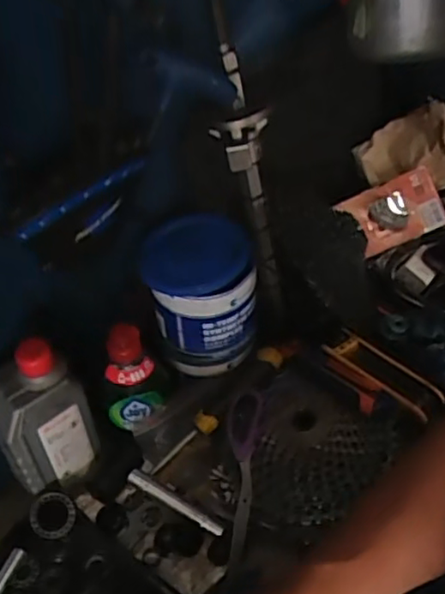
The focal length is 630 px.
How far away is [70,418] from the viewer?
554mm

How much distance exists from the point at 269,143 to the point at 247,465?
1.170 ft

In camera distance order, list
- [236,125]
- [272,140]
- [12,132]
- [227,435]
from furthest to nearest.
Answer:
[272,140] > [227,435] > [236,125] > [12,132]

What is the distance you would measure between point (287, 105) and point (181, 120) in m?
0.183

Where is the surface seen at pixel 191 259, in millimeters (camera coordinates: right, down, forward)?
(-29, -34, 592)

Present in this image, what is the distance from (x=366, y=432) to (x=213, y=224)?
0.246 m

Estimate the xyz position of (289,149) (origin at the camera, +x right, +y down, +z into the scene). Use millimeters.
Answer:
(77, -169, 747)

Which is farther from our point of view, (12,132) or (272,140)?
(272,140)

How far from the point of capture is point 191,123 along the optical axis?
537mm

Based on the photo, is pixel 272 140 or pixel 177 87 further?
pixel 272 140

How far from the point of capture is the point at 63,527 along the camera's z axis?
0.568 m

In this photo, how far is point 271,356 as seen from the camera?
642mm

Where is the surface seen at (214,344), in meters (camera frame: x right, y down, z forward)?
(-0.007, 0.046, 0.599)

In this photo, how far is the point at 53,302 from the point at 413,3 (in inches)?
14.44

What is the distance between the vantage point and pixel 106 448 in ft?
1.998

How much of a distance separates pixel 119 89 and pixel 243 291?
195 millimetres

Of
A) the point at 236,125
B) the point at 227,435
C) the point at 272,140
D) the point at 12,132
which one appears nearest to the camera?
the point at 12,132

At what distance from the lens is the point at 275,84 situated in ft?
2.128

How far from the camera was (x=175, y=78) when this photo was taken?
499 mm

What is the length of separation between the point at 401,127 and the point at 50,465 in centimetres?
55.4

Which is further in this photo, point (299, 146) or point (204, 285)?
point (299, 146)

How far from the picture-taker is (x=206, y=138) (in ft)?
1.822

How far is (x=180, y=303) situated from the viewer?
1.837ft
